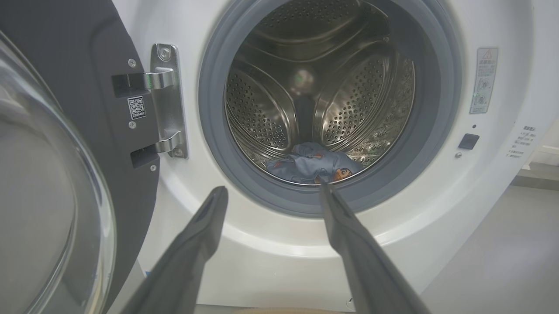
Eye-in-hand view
1. How much distance separates the camera from the gasket @ (x=218, y=144)? A rough figure will do. Say it as you would aloud. If something is missing from the image, reply "unknown".
Twenty-nine centimetres.
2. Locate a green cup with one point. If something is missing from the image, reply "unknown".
unknown
3. I'd like to know which is nearer the camera: the drum @ (x=271, y=109) or the point at (x=423, y=221). If something is missing from the image, reply "unknown".
The point at (x=423, y=221).
